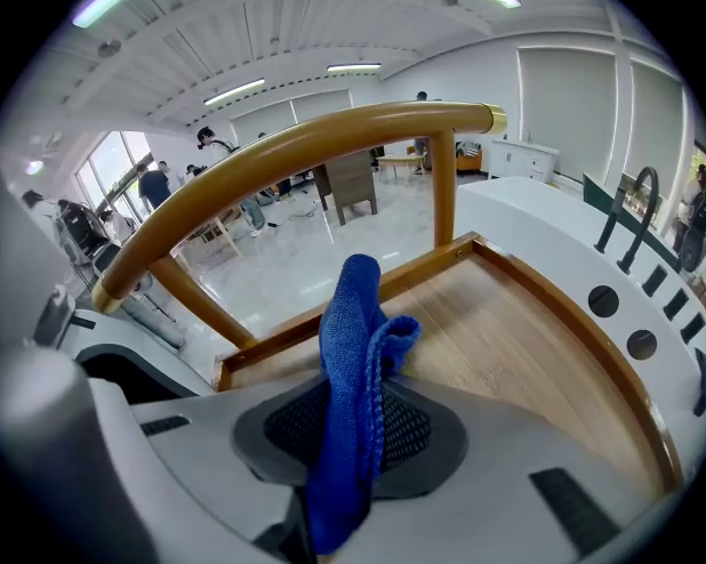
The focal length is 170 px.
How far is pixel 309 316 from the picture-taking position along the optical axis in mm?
143

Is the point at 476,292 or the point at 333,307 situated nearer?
the point at 333,307

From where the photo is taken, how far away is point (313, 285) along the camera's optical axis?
4.023 ft

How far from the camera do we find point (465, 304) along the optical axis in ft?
0.41

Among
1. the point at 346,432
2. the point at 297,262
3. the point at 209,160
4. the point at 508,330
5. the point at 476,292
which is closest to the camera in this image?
the point at 346,432

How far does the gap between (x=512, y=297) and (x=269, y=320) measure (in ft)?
3.98

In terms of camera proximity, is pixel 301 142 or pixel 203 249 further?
pixel 203 249

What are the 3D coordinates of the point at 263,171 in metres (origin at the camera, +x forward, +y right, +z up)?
(0.081, -0.049, 0.061)

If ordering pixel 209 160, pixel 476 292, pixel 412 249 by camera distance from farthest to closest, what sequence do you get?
pixel 209 160 → pixel 412 249 → pixel 476 292

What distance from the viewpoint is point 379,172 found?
3203 millimetres

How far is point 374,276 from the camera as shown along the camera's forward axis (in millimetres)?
116

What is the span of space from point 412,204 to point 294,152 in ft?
7.22

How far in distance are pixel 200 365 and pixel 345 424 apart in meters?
1.46

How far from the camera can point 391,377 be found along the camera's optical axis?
0.09 meters

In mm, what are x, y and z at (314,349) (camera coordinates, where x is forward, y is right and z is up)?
(134, -31, -55)

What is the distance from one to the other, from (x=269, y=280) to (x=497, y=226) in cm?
156.2

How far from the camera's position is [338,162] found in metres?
1.39

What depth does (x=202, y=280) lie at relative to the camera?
5.888 feet

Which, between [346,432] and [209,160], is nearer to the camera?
[346,432]

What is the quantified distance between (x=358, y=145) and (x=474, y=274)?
14.2cm

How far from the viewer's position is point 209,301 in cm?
11.6

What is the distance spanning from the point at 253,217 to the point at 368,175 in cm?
179.8

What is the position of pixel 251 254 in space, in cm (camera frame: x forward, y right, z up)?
(189.5, -120.9, 34.1)
